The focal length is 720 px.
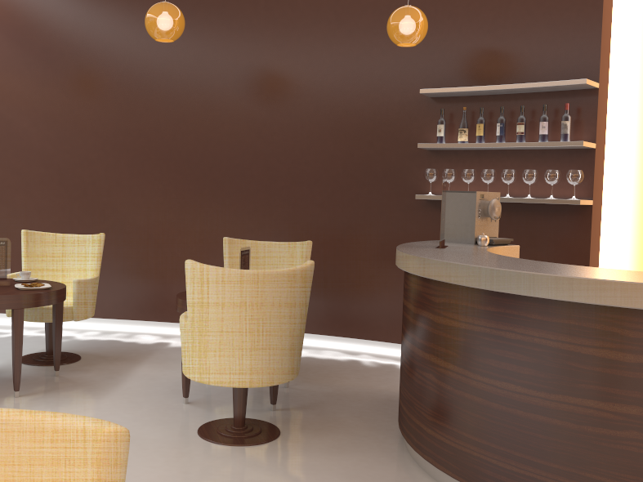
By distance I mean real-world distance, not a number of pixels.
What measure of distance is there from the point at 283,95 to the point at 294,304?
3201mm

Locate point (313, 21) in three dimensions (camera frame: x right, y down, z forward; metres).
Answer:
(-0.08, -1.99, 6.53)

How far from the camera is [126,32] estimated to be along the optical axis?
6.83m

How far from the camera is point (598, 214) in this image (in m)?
5.62

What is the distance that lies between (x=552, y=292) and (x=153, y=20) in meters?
3.61

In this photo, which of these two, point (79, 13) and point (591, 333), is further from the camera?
point (79, 13)

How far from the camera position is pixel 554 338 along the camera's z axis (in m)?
3.01

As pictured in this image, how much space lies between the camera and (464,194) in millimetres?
4730

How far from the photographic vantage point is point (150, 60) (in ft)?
22.4

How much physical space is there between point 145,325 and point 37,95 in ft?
8.13

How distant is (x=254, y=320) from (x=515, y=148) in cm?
292

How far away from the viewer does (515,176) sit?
5727mm

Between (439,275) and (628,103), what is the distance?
11.7 ft

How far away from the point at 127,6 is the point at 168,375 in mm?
3619

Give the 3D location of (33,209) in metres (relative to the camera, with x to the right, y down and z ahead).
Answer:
(-2.84, -0.31, 6.99)

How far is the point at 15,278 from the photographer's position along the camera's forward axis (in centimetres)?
519

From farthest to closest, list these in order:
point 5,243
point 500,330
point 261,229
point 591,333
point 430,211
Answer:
point 261,229 > point 430,211 > point 5,243 > point 500,330 > point 591,333

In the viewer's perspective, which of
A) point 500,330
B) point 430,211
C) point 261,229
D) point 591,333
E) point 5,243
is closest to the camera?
point 591,333

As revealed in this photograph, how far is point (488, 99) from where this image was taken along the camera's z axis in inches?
235

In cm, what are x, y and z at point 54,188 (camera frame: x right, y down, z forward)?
(-262, -52, 697)

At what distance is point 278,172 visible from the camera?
669cm

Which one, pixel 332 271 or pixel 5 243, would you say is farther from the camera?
pixel 332 271
